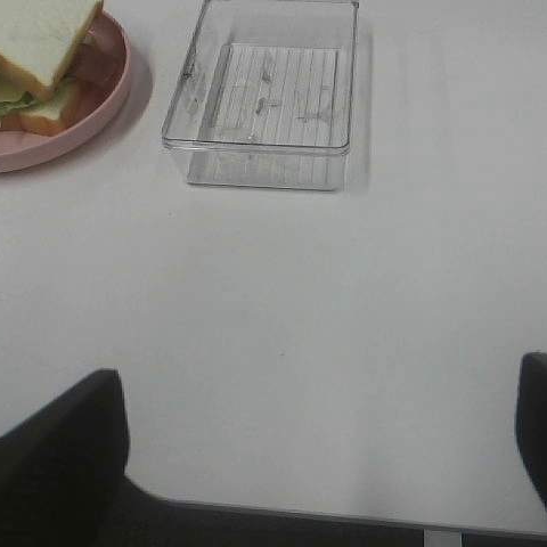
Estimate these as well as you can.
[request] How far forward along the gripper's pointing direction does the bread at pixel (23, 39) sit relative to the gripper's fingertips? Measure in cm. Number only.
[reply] 35.5
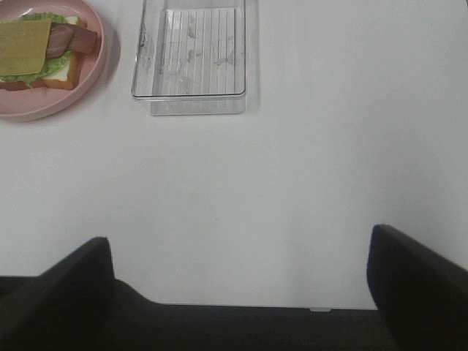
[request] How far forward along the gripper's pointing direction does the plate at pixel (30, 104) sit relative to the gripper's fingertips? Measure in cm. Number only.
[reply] 36.4
